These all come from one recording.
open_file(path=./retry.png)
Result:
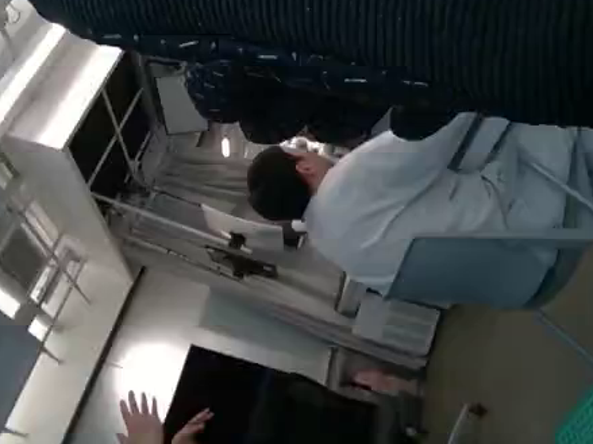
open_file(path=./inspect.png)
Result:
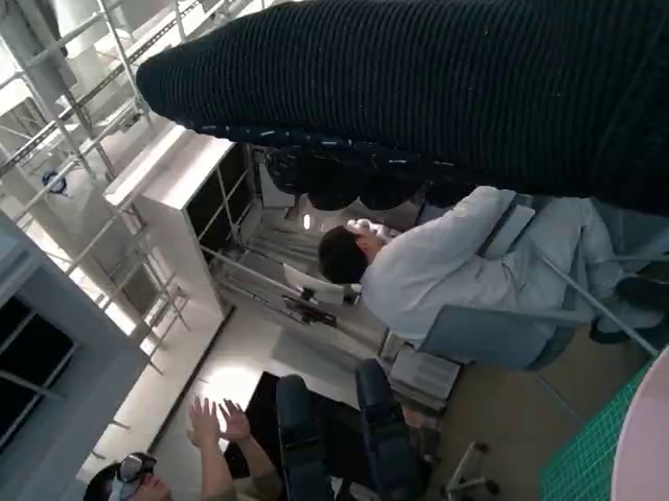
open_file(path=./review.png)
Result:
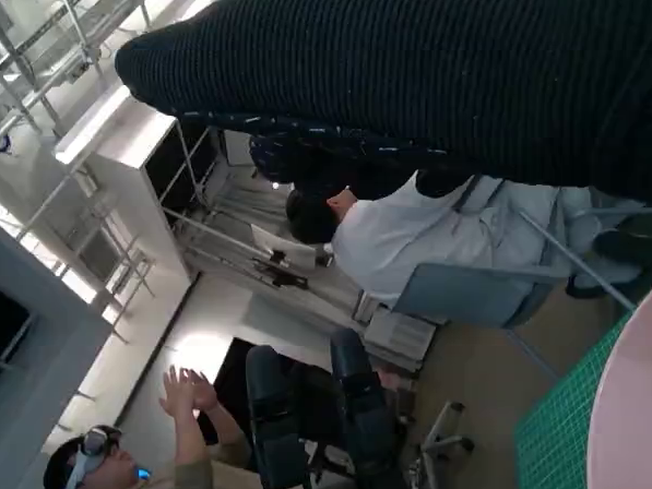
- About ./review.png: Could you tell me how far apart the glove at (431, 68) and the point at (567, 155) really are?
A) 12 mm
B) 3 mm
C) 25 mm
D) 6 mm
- C)
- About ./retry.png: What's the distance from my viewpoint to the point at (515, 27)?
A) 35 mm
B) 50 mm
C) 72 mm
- C)
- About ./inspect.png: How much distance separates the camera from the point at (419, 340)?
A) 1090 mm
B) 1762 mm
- A)
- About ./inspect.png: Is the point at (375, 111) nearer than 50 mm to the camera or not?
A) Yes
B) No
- B)
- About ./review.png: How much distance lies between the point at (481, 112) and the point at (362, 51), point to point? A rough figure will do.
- 22 mm
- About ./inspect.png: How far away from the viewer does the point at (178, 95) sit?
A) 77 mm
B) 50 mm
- A)
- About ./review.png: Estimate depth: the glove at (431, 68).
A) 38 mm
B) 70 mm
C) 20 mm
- B)
